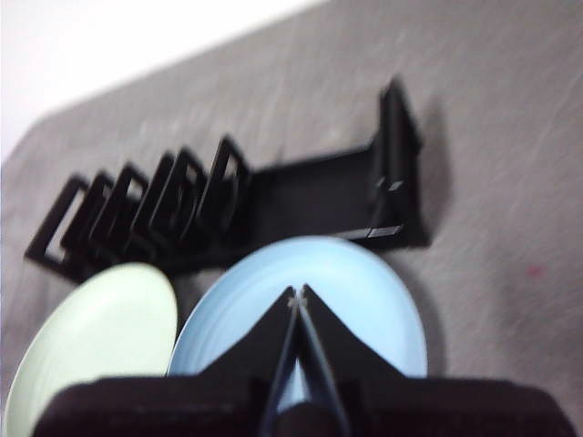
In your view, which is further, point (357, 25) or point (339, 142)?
point (357, 25)

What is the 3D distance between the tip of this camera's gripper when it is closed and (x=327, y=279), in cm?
20.4

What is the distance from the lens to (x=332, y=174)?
40.8 cm

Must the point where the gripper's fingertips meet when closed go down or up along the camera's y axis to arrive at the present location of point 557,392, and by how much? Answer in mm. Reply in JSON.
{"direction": "down", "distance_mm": 73}

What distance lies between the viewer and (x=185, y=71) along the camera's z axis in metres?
0.74

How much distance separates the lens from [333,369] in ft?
0.27

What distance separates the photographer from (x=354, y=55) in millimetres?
523

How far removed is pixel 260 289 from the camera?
0.36 metres

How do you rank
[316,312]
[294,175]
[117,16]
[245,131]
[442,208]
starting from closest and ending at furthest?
[316,312] → [442,208] → [294,175] → [245,131] → [117,16]

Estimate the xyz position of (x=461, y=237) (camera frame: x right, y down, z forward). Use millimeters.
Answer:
(123, 15, 312)

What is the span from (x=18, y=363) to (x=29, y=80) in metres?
0.68

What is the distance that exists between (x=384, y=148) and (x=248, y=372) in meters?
0.24

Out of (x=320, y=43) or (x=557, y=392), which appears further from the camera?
(x=320, y=43)

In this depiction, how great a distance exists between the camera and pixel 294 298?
0.12 metres

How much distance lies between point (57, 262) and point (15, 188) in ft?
1.33

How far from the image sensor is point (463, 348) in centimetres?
26.7

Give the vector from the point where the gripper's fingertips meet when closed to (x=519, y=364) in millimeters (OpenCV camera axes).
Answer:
(133, 63, 114)

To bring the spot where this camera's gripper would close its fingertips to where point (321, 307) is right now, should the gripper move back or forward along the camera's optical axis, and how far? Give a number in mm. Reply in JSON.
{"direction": "back", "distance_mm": 21}

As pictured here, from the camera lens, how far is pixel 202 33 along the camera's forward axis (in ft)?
2.47

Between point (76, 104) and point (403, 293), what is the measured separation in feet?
2.91

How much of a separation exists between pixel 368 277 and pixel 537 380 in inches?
4.84

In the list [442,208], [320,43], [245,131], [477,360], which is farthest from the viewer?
[320,43]

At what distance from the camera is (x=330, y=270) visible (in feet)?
1.10

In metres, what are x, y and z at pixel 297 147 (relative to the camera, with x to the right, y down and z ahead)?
(-0.001, -0.079, 0.466)

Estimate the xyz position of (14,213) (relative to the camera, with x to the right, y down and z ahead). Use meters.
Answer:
(-0.486, -0.006, 0.704)

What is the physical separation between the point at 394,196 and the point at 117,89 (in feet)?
2.47

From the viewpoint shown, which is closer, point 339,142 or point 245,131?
point 339,142
